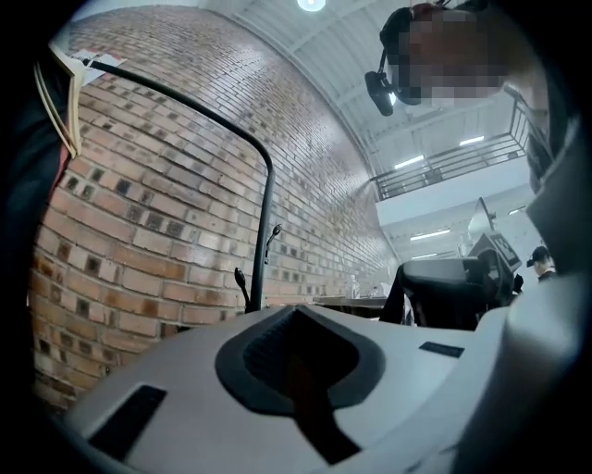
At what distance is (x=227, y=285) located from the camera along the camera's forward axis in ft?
1.460

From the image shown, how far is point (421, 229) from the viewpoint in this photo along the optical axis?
321.0 cm

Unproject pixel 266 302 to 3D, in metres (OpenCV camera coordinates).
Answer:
(-0.126, 0.276, 0.545)

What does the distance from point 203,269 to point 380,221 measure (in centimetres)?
359.3

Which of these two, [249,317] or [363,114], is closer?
[249,317]

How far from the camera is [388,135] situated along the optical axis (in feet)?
12.228

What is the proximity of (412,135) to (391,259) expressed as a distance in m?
4.393

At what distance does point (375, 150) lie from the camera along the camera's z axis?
4.271 m

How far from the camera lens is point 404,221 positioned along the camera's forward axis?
285.5 cm

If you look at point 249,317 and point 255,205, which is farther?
point 255,205

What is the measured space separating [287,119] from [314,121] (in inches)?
30.06

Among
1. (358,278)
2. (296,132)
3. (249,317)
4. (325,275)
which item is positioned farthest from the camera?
(358,278)

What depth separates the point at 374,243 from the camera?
2184 millimetres

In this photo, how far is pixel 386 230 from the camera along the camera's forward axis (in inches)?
127.55

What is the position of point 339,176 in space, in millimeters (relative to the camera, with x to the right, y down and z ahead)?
(521, -727, 1584)

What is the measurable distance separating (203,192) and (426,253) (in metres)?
7.005

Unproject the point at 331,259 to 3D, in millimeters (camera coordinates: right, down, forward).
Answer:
(255, 174, 1006)

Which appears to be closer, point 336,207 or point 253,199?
point 253,199

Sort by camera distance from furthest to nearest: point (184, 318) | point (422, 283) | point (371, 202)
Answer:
point (371, 202) > point (184, 318) > point (422, 283)

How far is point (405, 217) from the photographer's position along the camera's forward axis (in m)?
2.794

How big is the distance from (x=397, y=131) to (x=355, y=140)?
1.600 m

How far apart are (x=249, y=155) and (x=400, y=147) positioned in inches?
232.50

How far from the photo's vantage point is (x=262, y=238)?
1.067 ft
